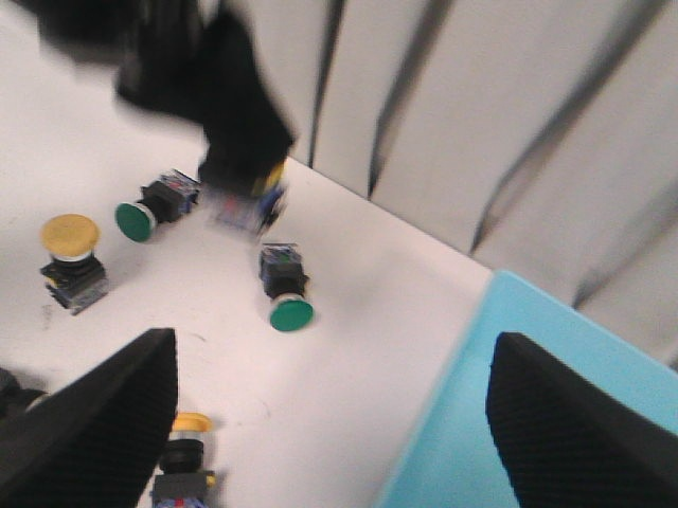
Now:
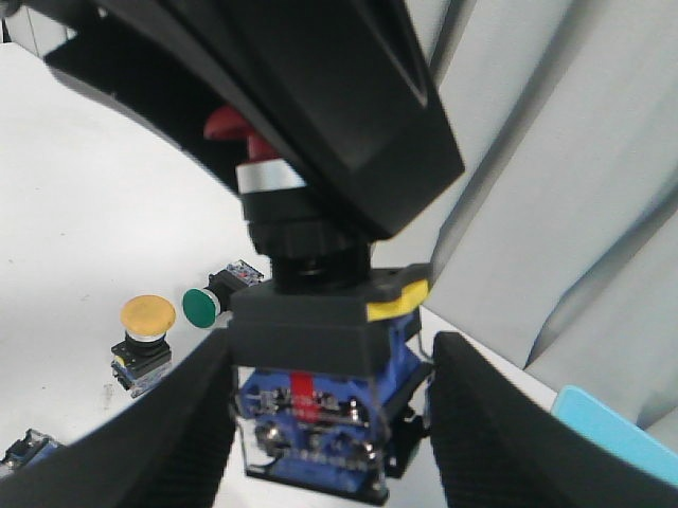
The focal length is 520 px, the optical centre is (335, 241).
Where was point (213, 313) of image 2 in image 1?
[148, 226]
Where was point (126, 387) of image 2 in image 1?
[64, 306]
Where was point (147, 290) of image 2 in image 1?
[80, 207]
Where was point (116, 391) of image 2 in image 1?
[55, 310]
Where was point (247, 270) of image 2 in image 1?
[181, 179]
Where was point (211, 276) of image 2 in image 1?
[143, 189]
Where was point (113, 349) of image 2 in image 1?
[43, 271]
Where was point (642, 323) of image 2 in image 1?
[575, 203]
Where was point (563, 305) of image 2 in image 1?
[502, 190]
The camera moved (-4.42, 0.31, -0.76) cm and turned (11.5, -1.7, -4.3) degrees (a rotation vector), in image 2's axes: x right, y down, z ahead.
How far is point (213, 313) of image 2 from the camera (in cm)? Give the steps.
Match in image 1: (148, 226)
Lens distortion: small
With the camera's turn undone = (148, 226) rotated by (-11.5, 1.7, 4.3) degrees = (161, 317)
Shift in x = 161 - 213 = -52 px
Pixels from centre = 161 - 335 = -174 px
Depth = (focal length × move right - pixels from centre × move ahead) / shift = (520 × (-4.42) - (-174) × (-0.76)) / (-52) = (-2298.4 - 132.24) / (-52) = -2430.64 / (-52) = 46.7 cm
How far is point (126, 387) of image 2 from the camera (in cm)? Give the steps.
Match in image 1: (64, 306)
Lens distortion: small
With the camera's turn undone = (64, 306) rotated by (-11.5, 1.7, 4.3) degrees = (64, 393)
Shift in x = 64 - 126 = -62 px
Pixels from centre = 64 - 335 = -271 px
Depth = (focal length × move right - pixels from centre × move ahead) / shift = (520 × (-4.42) - (-271) × (-0.76)) / (-62) = (-2298.4 - 205.96) / (-62) = -2504.36 / (-62) = 40.4 cm
